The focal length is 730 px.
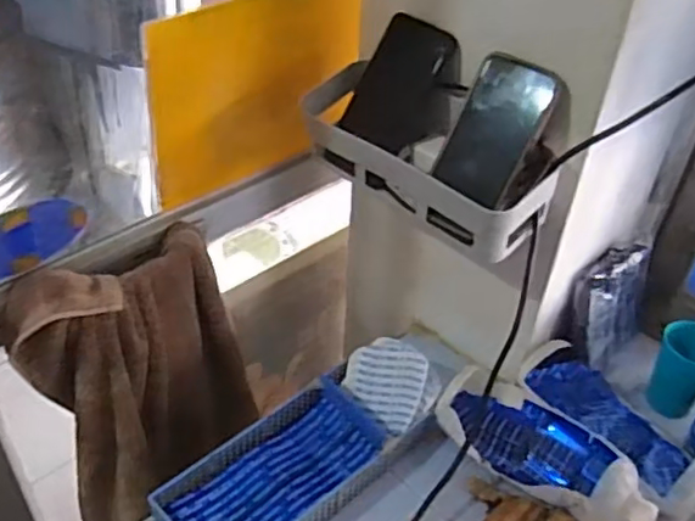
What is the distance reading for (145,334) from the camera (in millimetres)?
765

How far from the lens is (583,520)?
0.72 meters

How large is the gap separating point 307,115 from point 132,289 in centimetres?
24.8

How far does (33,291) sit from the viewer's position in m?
0.68

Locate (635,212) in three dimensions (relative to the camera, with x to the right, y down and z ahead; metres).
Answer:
(0.347, -0.058, 0.872)

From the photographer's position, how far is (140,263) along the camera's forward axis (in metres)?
0.77

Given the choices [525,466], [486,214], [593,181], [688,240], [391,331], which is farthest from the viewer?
[391,331]

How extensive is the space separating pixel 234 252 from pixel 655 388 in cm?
184.5

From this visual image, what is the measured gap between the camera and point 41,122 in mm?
1813

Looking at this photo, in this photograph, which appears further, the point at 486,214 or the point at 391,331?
the point at 391,331

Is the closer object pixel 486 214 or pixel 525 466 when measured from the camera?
pixel 486 214

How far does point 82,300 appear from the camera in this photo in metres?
0.69

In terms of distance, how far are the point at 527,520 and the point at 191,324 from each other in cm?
41.2

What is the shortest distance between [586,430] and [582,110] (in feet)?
1.16

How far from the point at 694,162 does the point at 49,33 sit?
1.25 metres

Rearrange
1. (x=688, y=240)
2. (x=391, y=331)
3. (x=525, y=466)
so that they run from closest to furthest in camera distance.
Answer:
(x=525, y=466), (x=688, y=240), (x=391, y=331)

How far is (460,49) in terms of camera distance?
699 millimetres

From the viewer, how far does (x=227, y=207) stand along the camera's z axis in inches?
32.58

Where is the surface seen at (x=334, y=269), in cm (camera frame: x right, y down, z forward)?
(-1.9, 1.3, 105.6)

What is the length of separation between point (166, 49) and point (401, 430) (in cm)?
44.4

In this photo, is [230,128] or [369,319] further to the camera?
[369,319]

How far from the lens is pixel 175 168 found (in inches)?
29.37

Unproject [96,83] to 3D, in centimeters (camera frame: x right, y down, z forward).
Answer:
(-52.2, -36.9, 153.8)
